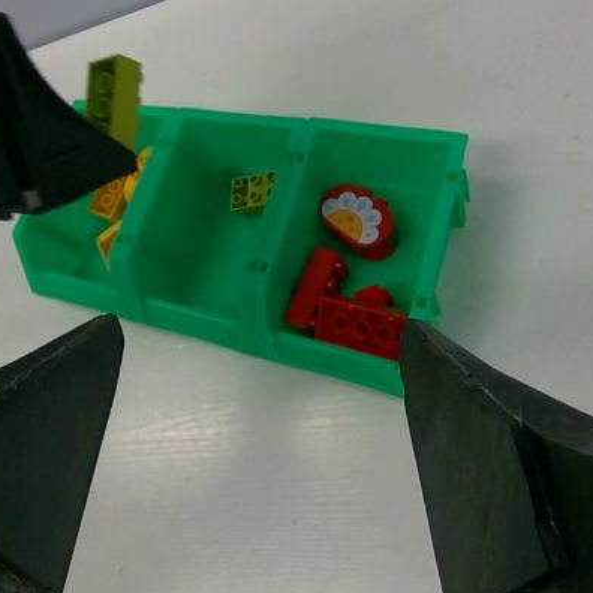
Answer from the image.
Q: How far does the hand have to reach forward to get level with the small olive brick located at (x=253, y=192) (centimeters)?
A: 28.5 centimeters.
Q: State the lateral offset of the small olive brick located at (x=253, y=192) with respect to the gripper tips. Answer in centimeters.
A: Roughly 1.9 centimeters left for the small olive brick located at (x=253, y=192).
